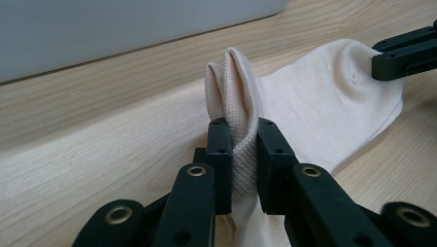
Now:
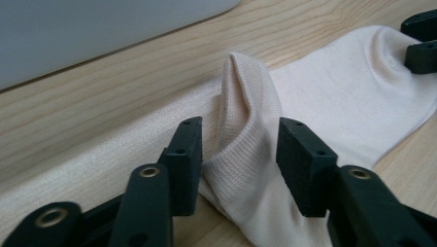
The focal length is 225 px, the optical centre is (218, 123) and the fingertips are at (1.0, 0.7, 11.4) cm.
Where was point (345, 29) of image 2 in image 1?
[354, 33]
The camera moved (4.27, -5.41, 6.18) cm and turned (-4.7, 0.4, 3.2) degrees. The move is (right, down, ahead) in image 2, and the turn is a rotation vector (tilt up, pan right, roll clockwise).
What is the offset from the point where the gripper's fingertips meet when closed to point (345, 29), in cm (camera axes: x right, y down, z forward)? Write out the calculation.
In image 1: (354, 33)
Lens distortion: small
Corrected for the turn = (354, 33) rotated by (4.7, -0.4, -3.2) degrees = (351, 3)
Parallax in y = 3 - 29 = -26 px
Pixels from centre = 3 - 123 = -120 px
Depth = (focal length * move down - pixels from centre * move ahead) / parallax = (225 * (-5.41) - (-120) * 6.18) / (-26) = (-1217.25 - (-741.6)) / (-26) = -475.65 / (-26) = 18.3 cm
Right of the camera ≈ 10.4 cm
Down from the camera ≈ -7.8 cm
Offset = (right, down, depth) - fingertips = (10.4, -7.8, 18.3) - (1.0, 0.7, 11.4) = (9.4, -8.5, 6.9) cm
Between the fingers? no
